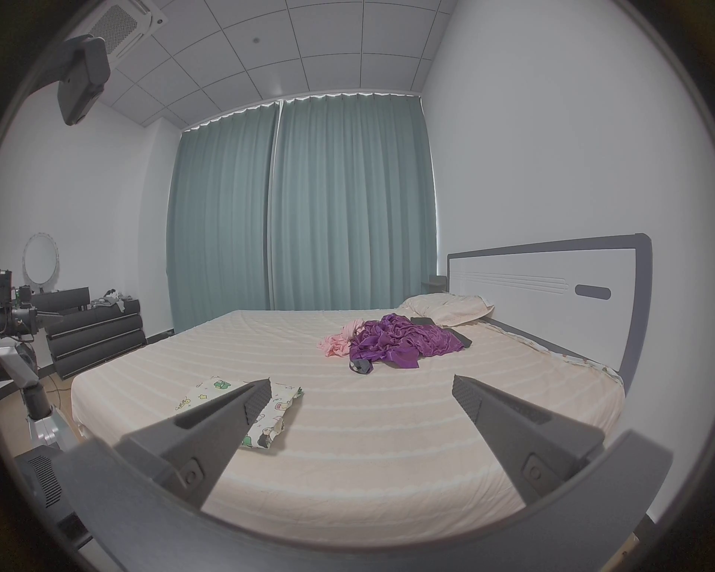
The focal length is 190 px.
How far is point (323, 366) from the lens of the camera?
0.67 metres

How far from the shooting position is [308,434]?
0.35 m

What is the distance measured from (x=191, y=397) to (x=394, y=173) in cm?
223.4

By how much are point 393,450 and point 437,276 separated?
1770mm

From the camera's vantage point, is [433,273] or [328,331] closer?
[328,331]

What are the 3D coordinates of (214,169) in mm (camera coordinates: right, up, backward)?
(-1733, 1415, -1780)

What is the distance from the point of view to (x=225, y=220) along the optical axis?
1863mm

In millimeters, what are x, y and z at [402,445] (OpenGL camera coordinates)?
(92, -321, -318)

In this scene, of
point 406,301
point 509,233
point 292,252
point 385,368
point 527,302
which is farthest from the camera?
point 292,252

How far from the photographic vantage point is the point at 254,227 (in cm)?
188.0

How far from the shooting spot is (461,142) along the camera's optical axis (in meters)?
1.19

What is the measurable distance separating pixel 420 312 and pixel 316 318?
727mm

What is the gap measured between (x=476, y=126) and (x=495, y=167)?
39.3 cm

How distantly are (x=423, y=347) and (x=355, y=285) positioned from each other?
131.7cm

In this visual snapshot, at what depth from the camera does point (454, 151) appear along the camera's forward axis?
132.5 cm

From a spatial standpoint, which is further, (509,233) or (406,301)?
(406,301)

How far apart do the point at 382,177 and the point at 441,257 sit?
1024 mm

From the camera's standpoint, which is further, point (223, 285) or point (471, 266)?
point (223, 285)

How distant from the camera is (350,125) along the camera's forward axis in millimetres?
1766

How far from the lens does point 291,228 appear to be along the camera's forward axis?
74.02 inches

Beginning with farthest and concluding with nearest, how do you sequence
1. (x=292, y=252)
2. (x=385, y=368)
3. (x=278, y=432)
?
(x=292, y=252)
(x=385, y=368)
(x=278, y=432)

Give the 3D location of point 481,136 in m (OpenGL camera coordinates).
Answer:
(0.823, 0.995, -0.931)

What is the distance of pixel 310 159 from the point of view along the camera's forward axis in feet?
5.92
